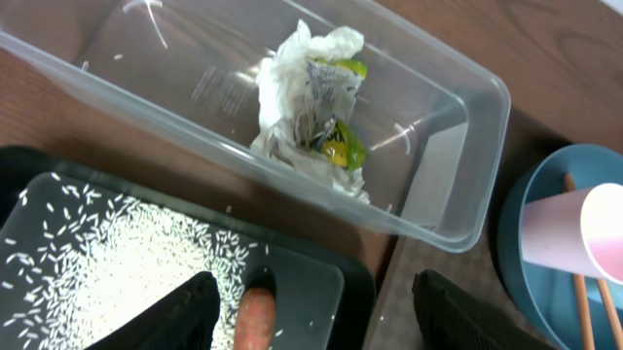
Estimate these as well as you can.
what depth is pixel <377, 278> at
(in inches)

10.9 inches.

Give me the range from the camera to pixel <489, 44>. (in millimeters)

366 millimeters.

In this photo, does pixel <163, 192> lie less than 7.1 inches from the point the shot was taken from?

No.

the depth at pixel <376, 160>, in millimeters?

296 millimeters.

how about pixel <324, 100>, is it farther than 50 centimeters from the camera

No.

